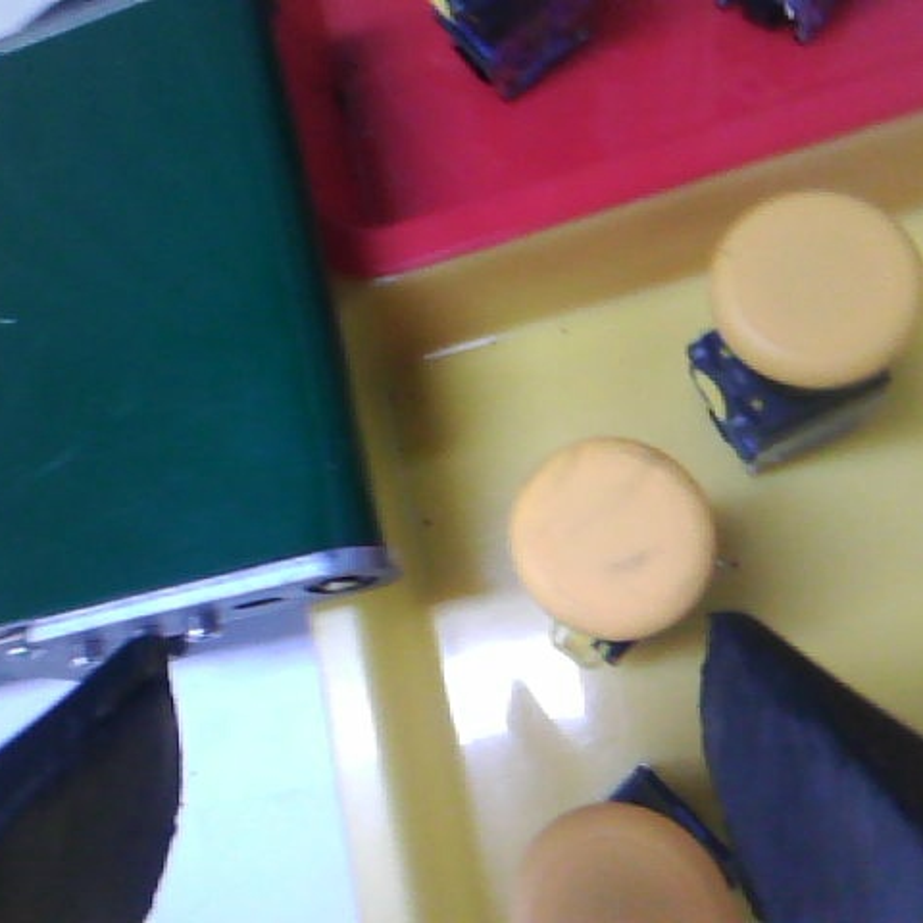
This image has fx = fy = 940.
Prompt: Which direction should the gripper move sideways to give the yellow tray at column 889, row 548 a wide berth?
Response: left

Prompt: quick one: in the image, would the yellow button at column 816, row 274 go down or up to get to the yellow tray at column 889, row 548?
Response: down

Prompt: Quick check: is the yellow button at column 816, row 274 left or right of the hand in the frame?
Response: right

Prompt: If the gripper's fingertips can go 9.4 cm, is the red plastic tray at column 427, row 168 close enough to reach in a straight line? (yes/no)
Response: No

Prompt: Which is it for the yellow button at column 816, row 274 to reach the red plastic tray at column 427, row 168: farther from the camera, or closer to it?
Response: farther

